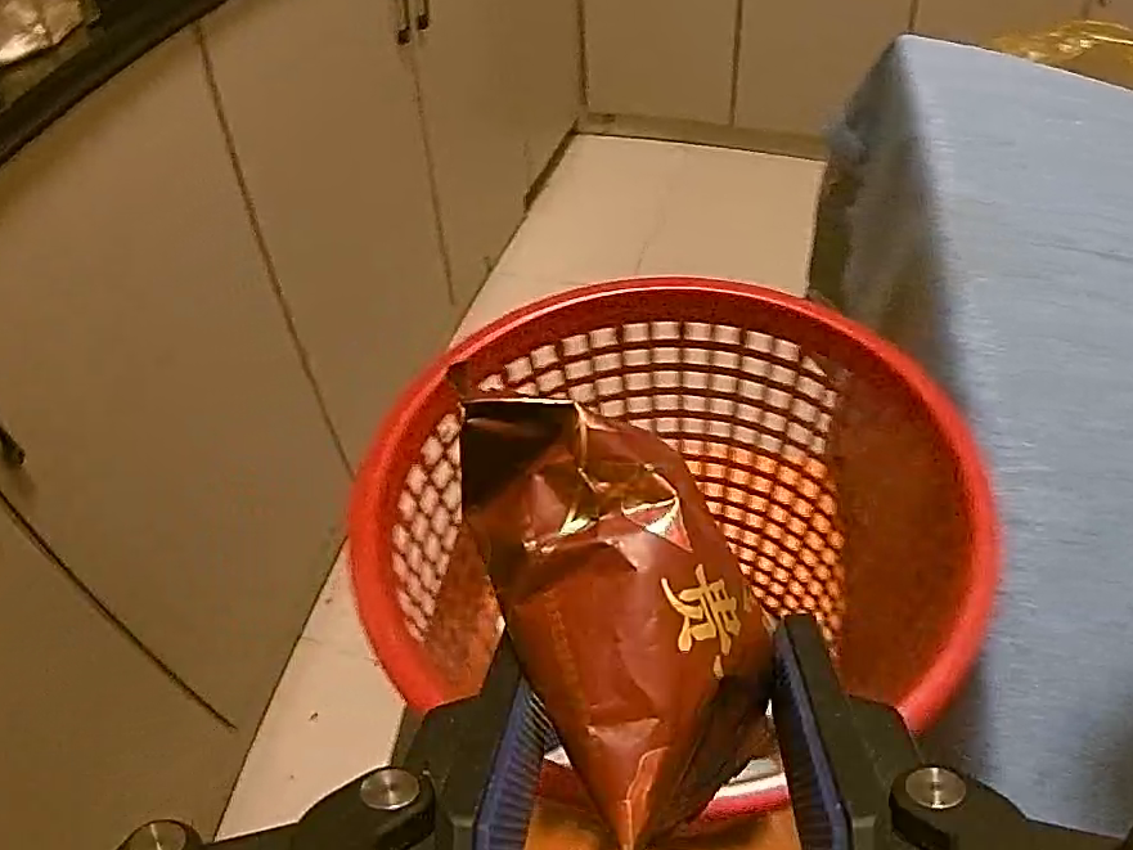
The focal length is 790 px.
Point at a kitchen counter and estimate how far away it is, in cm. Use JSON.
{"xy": [143, 7], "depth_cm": 47.6}
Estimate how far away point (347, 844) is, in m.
0.07
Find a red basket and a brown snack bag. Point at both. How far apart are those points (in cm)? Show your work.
Red basket: at (773, 484), depth ≈ 34.2 cm
Brown snack bag: at (624, 620), depth ≈ 9.7 cm
Difference across the image ≈ 5.3 cm
Depth difference = 34.2 − 9.7 = 24.5 cm
Distance = √(difference across the image² + depth difference²) = √(5.3² + 24.5²) = 25.1 cm
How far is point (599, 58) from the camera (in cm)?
168.4
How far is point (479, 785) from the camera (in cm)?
7.9
